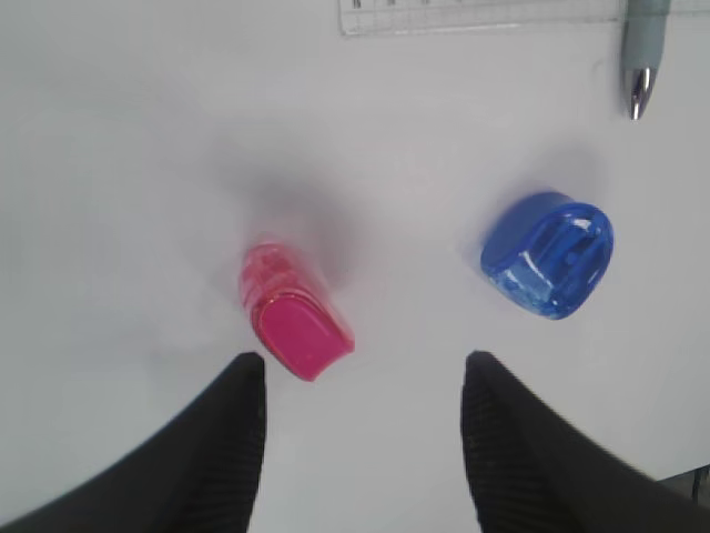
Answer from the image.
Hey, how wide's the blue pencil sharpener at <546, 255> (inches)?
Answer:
I'd put it at 1.5 inches.
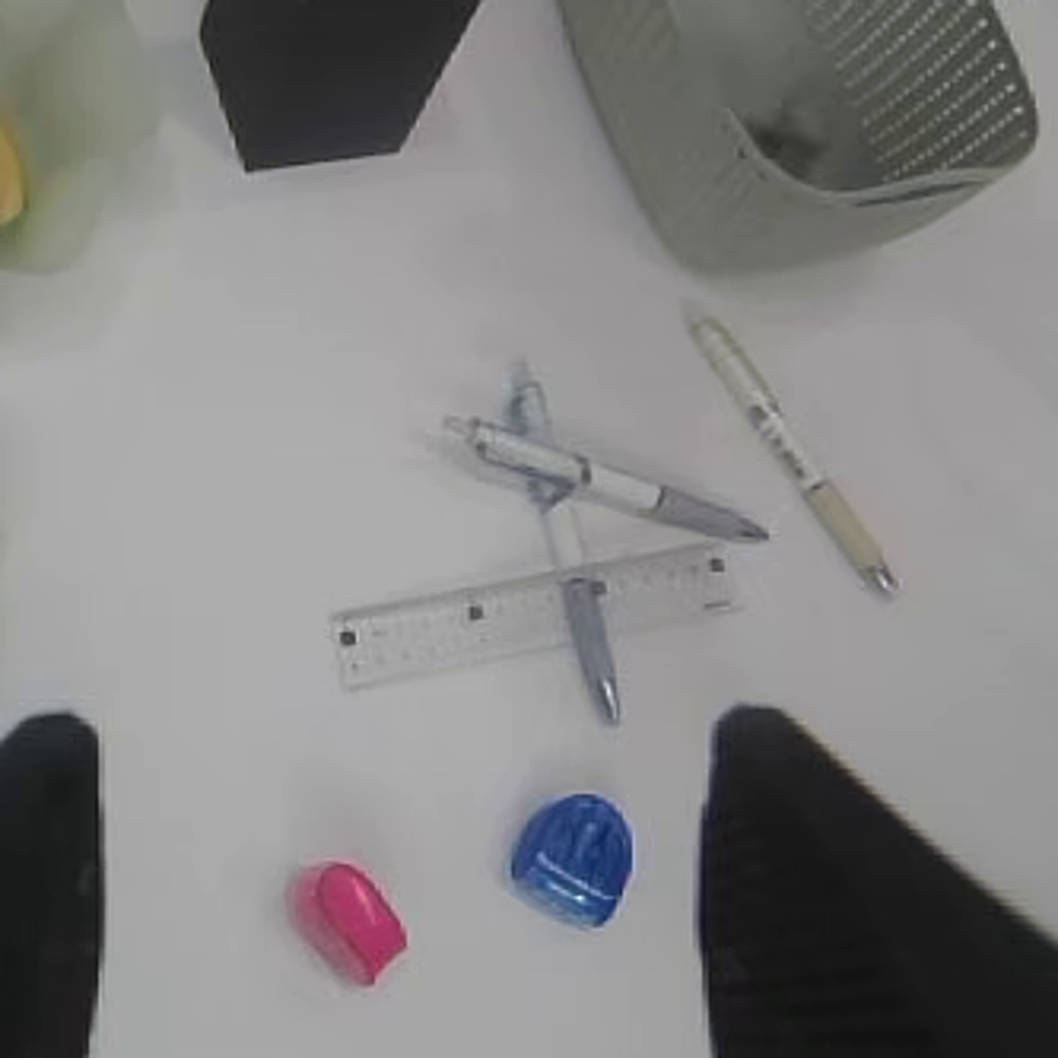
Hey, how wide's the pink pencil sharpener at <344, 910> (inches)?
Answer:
I'd put it at 1.5 inches.
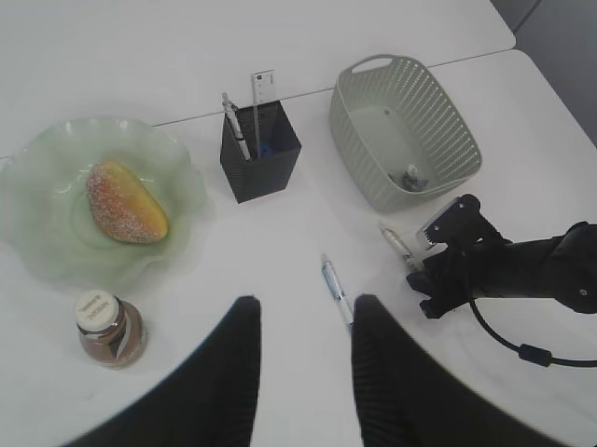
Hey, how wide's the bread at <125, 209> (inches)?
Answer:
I'd put it at 2.6 inches.
